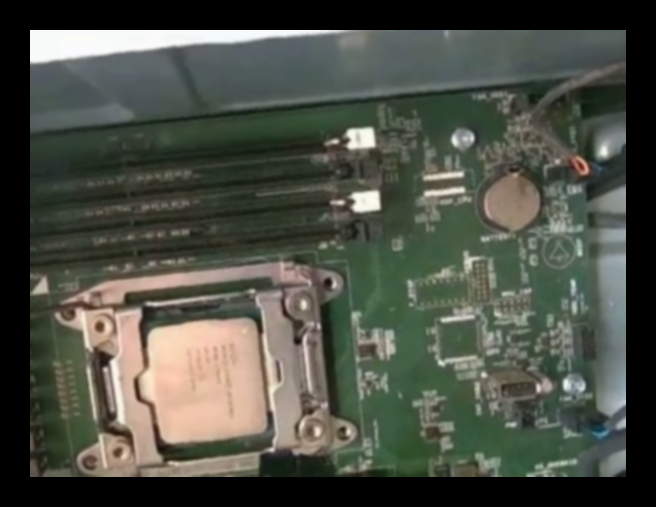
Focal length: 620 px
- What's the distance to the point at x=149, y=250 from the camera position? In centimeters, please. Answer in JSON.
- {"answer_cm": 21.6}
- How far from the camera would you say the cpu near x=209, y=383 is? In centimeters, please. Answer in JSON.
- {"answer_cm": 21.7}
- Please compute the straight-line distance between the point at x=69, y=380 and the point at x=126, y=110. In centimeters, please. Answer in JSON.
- {"answer_cm": 10.0}
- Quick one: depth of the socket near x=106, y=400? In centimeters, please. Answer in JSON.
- {"answer_cm": 21.7}
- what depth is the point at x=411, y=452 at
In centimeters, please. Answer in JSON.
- {"answer_cm": 24.0}
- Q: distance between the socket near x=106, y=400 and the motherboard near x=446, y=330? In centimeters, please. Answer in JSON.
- {"answer_cm": 12.7}
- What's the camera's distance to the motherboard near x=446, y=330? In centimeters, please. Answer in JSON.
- {"answer_cm": 23.7}
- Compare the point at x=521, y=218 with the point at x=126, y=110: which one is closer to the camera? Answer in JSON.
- {"answer": "point at x=126, y=110"}
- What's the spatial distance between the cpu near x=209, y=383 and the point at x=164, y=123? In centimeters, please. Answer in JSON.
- {"answer_cm": 9.3}
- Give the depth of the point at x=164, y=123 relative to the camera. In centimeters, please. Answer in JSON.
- {"answer_cm": 21.3}
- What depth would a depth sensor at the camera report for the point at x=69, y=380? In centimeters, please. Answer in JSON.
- {"answer_cm": 21.8}
